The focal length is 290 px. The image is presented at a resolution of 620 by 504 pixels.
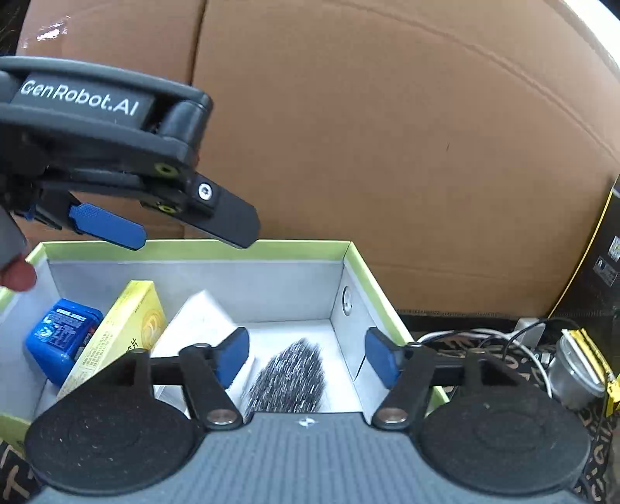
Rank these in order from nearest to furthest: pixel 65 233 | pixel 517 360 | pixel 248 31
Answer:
pixel 248 31 → pixel 65 233 → pixel 517 360

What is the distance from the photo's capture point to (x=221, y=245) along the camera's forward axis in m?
0.205

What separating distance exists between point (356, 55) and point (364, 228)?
0.143 m

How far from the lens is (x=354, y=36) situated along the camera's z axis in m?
0.161

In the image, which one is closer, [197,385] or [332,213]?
[197,385]

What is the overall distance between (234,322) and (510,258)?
29.9 cm

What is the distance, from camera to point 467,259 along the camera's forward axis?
0.860ft

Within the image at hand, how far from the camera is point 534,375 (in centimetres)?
22.8

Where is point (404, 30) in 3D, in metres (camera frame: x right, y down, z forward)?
(0.075, -0.177, 0.157)

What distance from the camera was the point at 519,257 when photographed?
265 millimetres

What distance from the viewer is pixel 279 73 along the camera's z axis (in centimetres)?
17.5

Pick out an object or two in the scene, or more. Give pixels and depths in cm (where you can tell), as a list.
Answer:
- yellow carton (124,330): 14.4 cm
- steel scourer (291,376)
- green-rimmed box (194,245): 20.0 cm
- brown cardboard wall (388,136): 20.1 cm

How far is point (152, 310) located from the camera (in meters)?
0.182

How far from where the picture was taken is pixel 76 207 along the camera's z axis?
12.4 cm

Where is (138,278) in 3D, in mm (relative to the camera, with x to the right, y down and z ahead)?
(-133, 13, 200)

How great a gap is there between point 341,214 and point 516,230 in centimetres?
19.7

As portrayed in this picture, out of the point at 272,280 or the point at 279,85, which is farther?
the point at 272,280
